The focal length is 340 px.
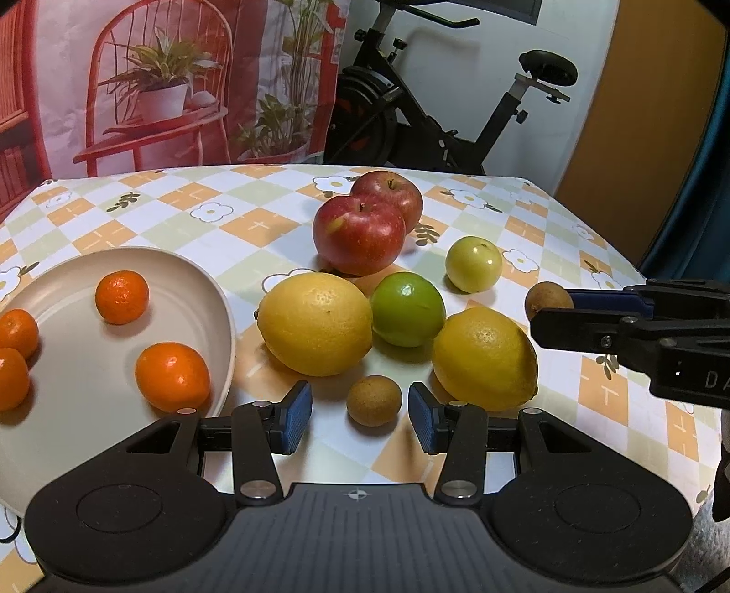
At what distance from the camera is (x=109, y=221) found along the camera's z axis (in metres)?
0.273

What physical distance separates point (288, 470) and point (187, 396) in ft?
0.195

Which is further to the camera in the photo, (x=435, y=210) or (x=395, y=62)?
(x=395, y=62)

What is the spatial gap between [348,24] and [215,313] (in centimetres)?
139.7

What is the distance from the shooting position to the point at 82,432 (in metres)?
0.129

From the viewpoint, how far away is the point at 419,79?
125.2cm

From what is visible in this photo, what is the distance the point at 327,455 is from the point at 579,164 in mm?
896

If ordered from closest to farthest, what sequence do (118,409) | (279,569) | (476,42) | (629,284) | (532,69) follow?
(279,569), (118,409), (629,284), (532,69), (476,42)

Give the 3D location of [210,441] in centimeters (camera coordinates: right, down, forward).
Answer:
(-4.3, 3.9, 8.9)

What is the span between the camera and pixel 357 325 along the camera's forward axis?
167mm

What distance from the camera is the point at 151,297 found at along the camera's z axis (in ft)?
0.667

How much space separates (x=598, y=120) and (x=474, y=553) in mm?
940

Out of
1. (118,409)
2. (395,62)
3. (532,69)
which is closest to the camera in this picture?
(118,409)

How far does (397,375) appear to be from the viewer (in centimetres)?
20.2

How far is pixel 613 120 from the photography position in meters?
0.561

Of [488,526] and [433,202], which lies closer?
[488,526]

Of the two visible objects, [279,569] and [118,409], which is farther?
[118,409]

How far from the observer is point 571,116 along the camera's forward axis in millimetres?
1007

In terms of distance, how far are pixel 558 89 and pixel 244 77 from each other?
3.708ft

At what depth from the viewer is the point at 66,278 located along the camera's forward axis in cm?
18.2

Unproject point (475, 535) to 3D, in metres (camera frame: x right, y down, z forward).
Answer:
(0.020, 0.038, 0.045)

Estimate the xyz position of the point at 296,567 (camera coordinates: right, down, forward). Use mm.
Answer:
(-9, 40, 40)

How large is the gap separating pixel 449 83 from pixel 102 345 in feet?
5.010
